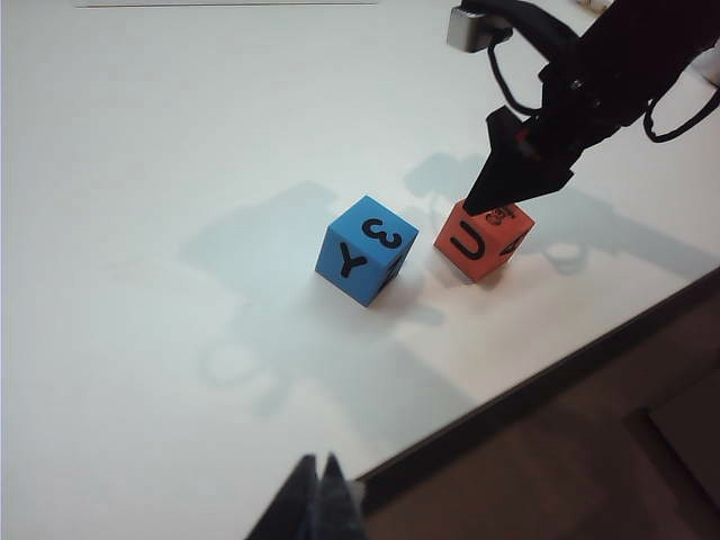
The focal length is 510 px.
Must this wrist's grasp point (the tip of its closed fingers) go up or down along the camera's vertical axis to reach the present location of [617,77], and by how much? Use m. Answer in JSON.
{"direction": "up", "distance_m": 0.150}

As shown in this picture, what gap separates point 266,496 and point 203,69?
1.366 feet

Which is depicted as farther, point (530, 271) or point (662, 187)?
point (662, 187)

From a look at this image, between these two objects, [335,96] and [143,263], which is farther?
[335,96]

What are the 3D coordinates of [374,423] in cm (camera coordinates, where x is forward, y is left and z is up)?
(32.9, -0.3, -9.8)

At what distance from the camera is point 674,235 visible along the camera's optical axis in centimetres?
56.3

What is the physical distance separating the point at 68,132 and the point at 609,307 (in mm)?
481

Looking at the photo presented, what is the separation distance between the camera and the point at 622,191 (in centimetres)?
59.2

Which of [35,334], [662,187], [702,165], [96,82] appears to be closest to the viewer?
[35,334]

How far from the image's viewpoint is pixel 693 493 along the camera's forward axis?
1.158 metres

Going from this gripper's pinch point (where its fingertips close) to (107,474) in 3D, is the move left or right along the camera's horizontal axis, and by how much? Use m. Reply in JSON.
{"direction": "left", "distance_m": 0.129}

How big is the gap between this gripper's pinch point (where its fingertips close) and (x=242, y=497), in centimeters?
21.3

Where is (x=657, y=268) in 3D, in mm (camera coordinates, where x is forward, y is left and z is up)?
(516, -289, 3)

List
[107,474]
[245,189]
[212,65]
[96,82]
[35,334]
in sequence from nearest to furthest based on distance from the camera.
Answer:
[107,474] < [35,334] < [245,189] < [96,82] < [212,65]

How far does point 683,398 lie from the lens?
1.218 m

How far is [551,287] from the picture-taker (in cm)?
45.6

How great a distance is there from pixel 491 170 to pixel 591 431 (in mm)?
1045

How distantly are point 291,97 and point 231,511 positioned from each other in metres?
0.400

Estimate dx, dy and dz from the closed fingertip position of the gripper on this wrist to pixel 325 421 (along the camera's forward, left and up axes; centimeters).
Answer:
(22.6, 1.8, -5.6)

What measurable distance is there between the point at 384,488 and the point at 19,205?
822 mm

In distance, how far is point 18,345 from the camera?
29.8 centimetres

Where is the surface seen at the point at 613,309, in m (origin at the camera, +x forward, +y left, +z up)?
(0.458, -0.218, -0.034)

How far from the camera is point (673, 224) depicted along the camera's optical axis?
576 millimetres

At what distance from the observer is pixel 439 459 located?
3.439 ft

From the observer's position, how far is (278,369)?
334mm

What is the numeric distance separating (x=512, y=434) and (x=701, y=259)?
27.22 inches

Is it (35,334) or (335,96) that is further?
(335,96)
